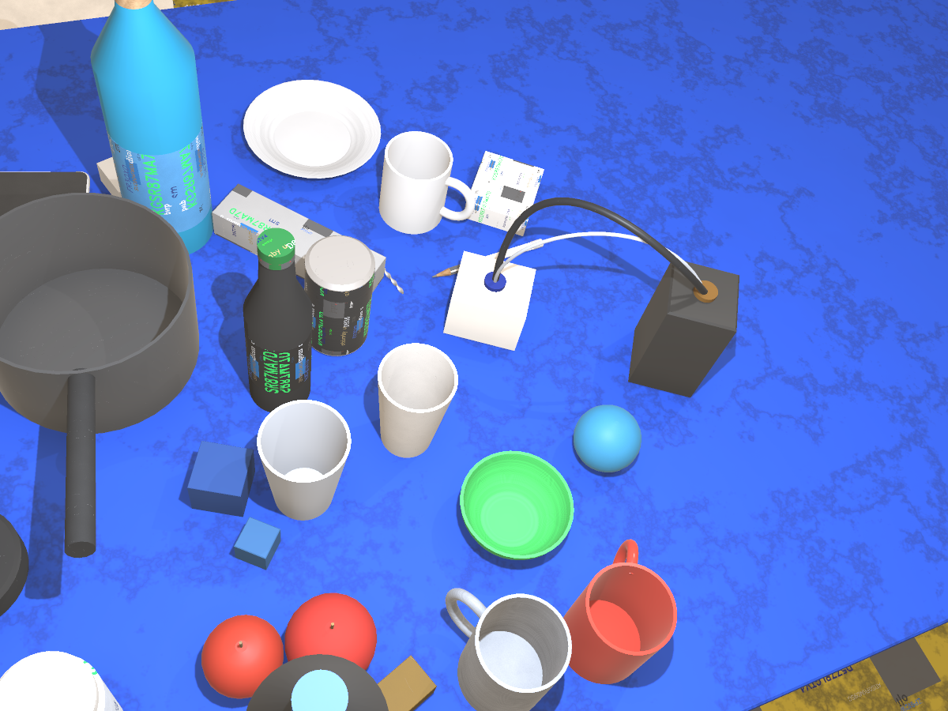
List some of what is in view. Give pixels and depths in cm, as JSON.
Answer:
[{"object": "cup", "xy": [414, 389], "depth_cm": 92.5}]

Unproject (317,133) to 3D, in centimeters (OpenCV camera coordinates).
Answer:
(-18.7, -26.4, 113.9)

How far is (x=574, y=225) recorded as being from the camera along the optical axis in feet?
3.71

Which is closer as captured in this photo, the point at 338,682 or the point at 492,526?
the point at 338,682

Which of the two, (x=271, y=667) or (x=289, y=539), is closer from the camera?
(x=271, y=667)

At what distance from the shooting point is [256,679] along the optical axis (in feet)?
2.49

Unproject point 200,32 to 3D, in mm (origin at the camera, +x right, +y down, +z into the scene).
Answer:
(-345, -406, 1204)

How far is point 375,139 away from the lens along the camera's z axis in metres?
1.13

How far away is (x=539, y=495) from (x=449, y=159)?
1.250 ft

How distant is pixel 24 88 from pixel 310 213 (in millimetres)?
371

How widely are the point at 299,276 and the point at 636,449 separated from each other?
15.78 inches

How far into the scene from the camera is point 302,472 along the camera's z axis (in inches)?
35.70

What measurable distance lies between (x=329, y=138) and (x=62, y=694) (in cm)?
69.6

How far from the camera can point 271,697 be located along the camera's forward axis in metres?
0.56

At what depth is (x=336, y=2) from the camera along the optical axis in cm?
127.5

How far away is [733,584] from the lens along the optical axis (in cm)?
91.9

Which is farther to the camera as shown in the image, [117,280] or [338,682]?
[117,280]

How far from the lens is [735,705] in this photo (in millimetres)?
857
